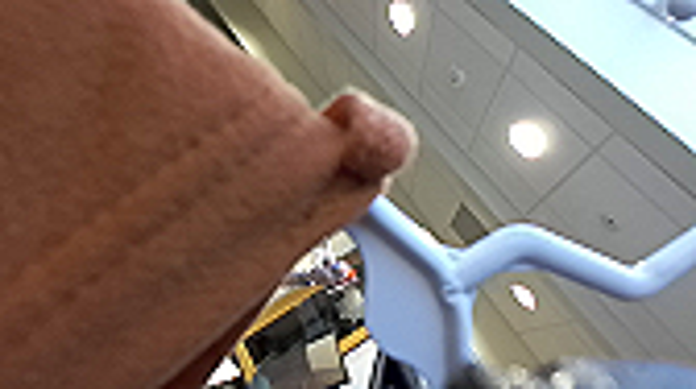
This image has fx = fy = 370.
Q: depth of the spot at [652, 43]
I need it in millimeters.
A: 1484 millimeters.
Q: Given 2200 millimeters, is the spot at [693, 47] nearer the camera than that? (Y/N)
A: Y.
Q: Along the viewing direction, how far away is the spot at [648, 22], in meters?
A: 1.512 meters.
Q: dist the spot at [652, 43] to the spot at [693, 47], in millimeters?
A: 145 millimeters.
